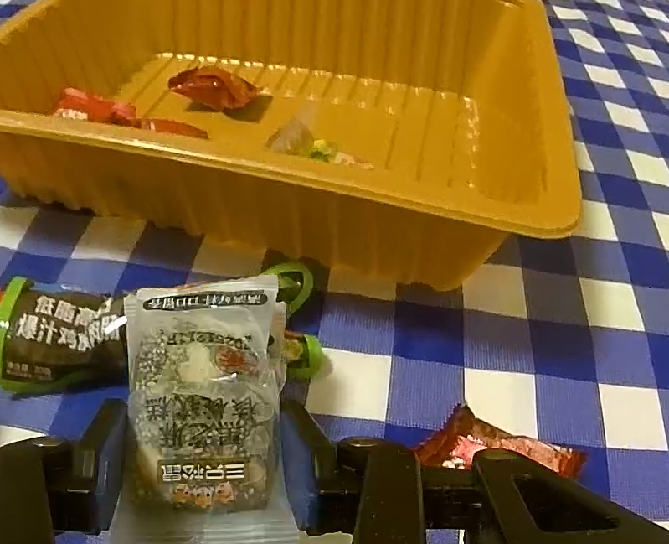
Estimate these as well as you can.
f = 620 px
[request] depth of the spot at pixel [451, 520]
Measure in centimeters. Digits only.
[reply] 8.9
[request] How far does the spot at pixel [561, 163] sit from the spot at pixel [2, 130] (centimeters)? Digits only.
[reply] 20.5
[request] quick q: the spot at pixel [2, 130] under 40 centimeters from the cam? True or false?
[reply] true
